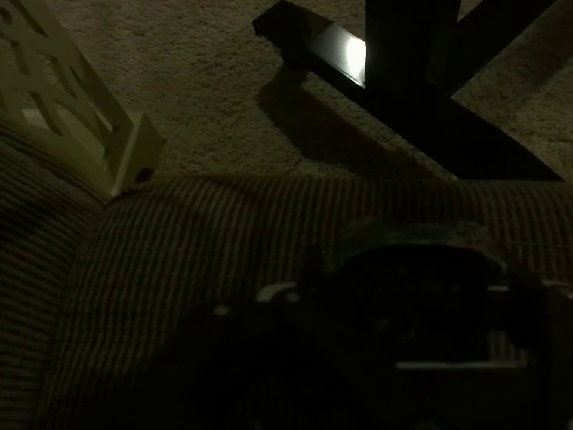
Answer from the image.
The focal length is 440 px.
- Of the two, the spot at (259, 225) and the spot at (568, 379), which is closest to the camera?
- The spot at (568, 379)
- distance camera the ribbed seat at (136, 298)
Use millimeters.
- 244 millimeters
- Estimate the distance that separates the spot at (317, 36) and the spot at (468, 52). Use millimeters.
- 267 millimeters
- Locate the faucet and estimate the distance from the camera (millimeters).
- I'd need a view that shows the faucet, and this one doesn't.
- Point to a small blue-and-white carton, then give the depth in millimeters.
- I don't see any small blue-and-white carton in this image.
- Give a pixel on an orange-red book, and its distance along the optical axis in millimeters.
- I can't answer that: there isn't an orange-red book in the photo.
